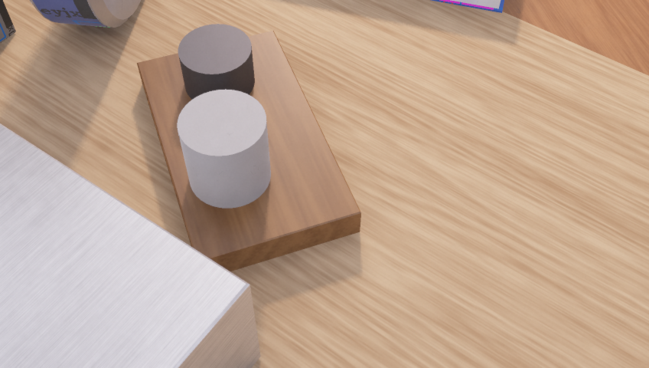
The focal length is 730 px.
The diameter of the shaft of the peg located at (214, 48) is 0.03 m.
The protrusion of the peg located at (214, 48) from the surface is 0.02 m.
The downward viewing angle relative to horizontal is 53 degrees.
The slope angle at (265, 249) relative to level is 90 degrees.
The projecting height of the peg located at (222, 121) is 0.03 m.
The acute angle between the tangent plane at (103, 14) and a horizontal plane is 73 degrees.
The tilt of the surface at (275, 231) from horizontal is 0 degrees.
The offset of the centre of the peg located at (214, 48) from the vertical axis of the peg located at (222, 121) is 0.05 m.
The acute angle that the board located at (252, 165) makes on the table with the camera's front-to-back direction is 21 degrees.
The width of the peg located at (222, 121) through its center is 0.03 m.
